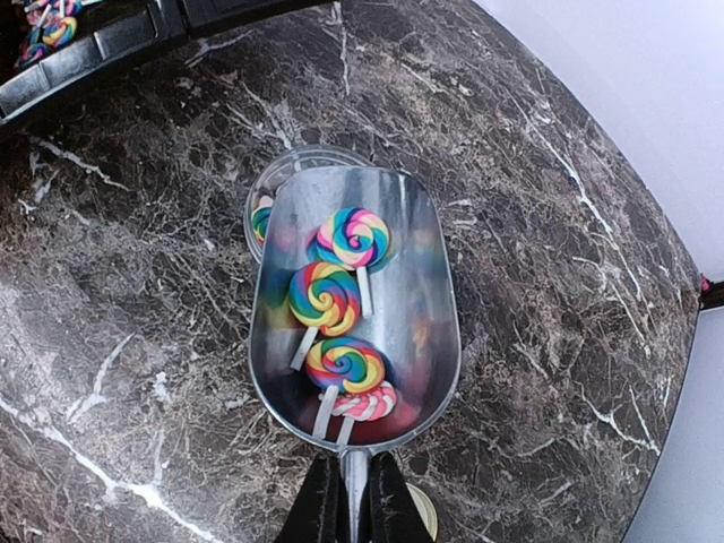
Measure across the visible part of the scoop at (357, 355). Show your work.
True span: about 5.5 cm
Endpoints: (250, 355), (459, 355)
Span in the image = 459 - 250 = 209 px
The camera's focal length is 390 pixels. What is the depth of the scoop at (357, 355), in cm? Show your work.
Distance = focal length * true span / span in the image = 390 * 5.5 / 209 = 10.3 cm
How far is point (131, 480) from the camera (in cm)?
18.6
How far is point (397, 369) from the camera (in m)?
0.107
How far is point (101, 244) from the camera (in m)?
0.215
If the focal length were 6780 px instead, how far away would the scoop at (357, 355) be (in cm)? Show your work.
Distance = focal length * true span / span in the image = 6780 * 5.5 / 209 = 178.4 cm
